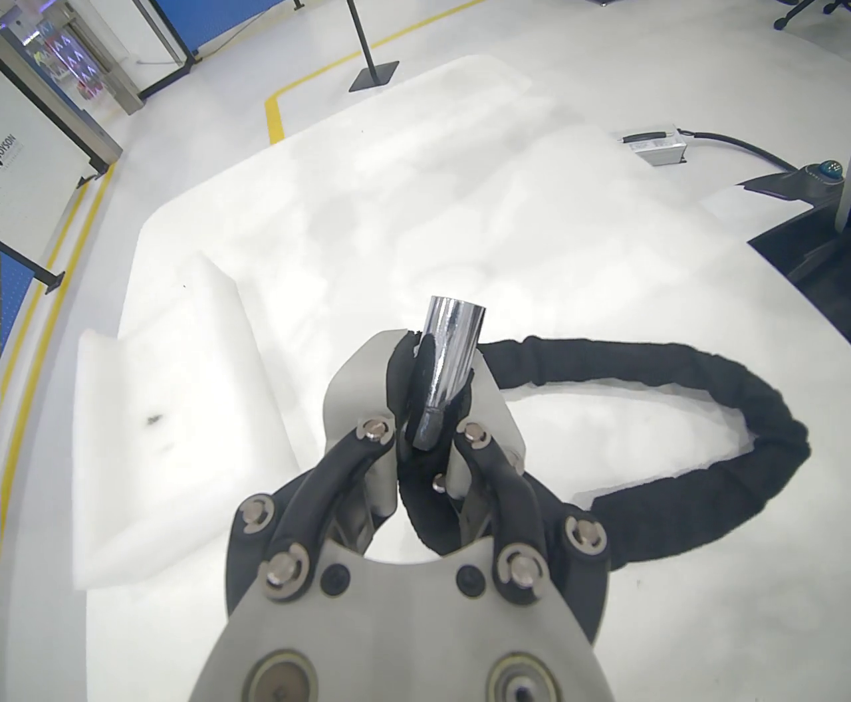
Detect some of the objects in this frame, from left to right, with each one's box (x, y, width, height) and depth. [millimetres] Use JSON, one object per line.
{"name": "white foam block", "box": [73, 256, 226, 333], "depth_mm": 275}
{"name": "black stanchion post", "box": [347, 0, 52, 92], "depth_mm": 1892}
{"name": "white power adapter box", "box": [614, 125, 73, 41], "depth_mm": 1007}

